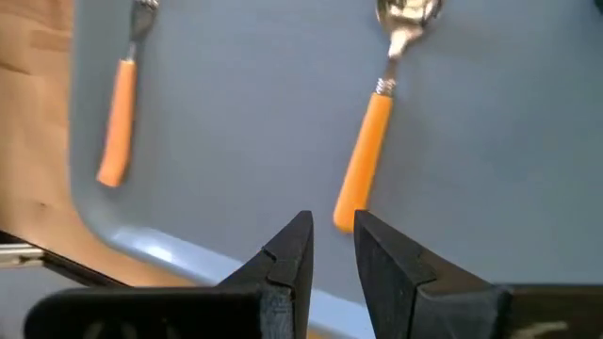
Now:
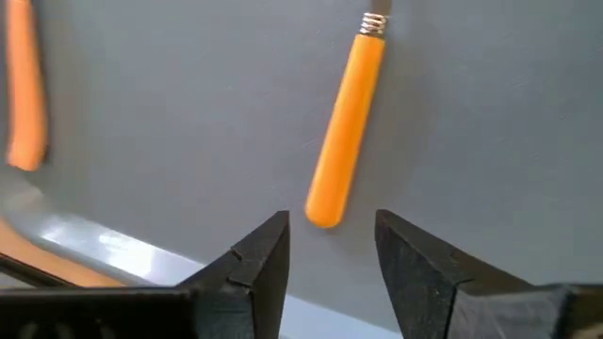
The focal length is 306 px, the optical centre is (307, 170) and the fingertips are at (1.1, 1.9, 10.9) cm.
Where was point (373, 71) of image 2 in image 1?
[385, 119]
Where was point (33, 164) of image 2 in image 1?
[117, 181]
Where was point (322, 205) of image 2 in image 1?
[345, 214]
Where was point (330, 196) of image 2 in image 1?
[352, 207]
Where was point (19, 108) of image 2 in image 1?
[113, 138]
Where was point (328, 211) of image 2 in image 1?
[349, 219]
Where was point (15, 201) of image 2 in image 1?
[97, 212]
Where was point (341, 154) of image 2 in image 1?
[361, 177]
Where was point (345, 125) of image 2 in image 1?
[364, 156]
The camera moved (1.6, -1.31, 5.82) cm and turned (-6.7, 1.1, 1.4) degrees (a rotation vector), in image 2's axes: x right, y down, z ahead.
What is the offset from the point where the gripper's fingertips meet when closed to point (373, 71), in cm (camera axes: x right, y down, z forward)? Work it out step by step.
Same point in image 1: (385, 119)
Lens distortion: small
Corrected for the turn = (385, 119) rotated by (6.7, -1.1, -1.4) degrees = (379, 80)
Parallax in y = 80 - 71 = 9 px, too small to triangulate
Depth by eye ~ 14.0 cm
Right of the camera = (x - centre x) * depth / focal length = (373 - 307) * 14.0 / 306 = 3.0 cm
Down from the camera = (y - centre y) * depth / focal length = (71 - 170) * 14.0 / 306 = -4.5 cm
Offset = (right, down, depth) - fingertips = (3.0, -4.5, 14.0) - (1.1, 1.9, 10.9) = (1.9, -6.4, 3.1) cm
Between the fingers? no
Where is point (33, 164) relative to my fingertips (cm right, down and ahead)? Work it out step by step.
Same point in image 1: (117, 181)
Lens distortion: small
Corrected for the turn = (117, 181) rotated by (6.7, -1.1, -1.4) degrees = (108, 150)
Parallax in x = 108 - 33 = 75 px
Pixels from centre = 108 - 307 = -199 px
Depth = (focal length * move right - pixels from centre * move ahead) / parallax = (306 * 1.6 - (-199) * 5.82) / 75 = (489.6 - (-1158.18)) / 75 = 1647.78 / 75 = 22.0 cm
Right of the camera ~ -20.0 cm
Down from the camera ~ -0.4 cm
Offset = (right, down, depth) - fingertips = (-20.0, -0.4, 22.0) - (1.1, 1.9, 10.9) = (-21.1, -2.3, 11.1) cm
Between the fingers? no
